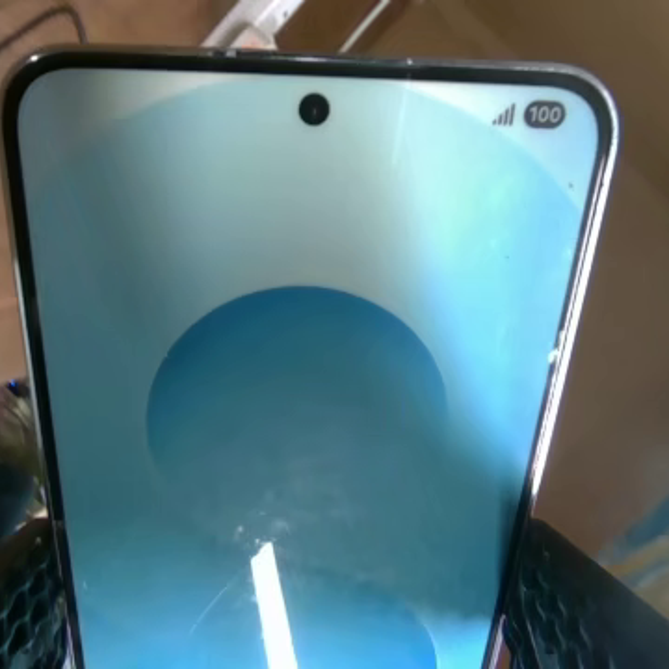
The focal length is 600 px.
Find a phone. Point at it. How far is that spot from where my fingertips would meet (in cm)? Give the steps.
Where the fingertips would meet: pixel (281, 549), depth ≈ 9.5 cm
Phone: pixel (309, 222), depth ≈ 7.2 cm
Forward = object depth - fingertip depth = 7.2 - 9.5 = -2.3 cm
Right of the fingertips ≈ 0.4 cm
Down from the fingertips ≈ -4.7 cm
Total distance = √(forward² + right² + down²) = √((-2.3)² + 0.4² + (-4.7)²) = 5.2 cm
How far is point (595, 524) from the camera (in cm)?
89.7
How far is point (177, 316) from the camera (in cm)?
7.5
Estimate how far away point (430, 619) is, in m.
0.09
